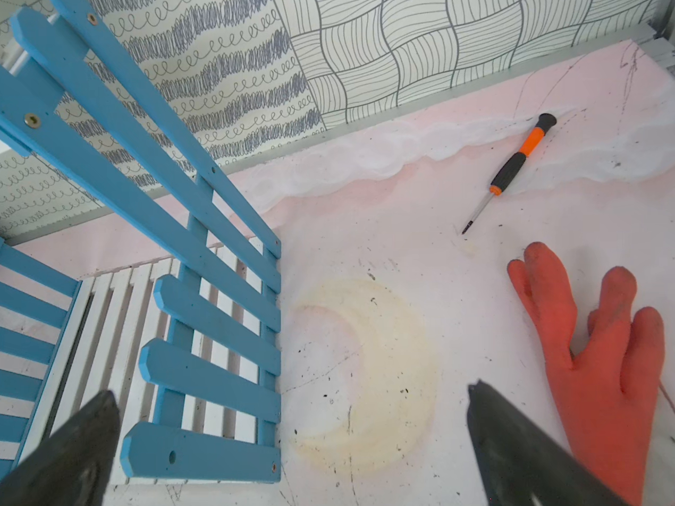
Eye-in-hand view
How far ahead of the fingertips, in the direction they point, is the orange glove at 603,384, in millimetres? 91
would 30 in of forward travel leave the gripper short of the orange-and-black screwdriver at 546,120 no
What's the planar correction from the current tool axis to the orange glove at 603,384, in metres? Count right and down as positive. [0.194, 0.104]
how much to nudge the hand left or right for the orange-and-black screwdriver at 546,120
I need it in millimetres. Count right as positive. 249
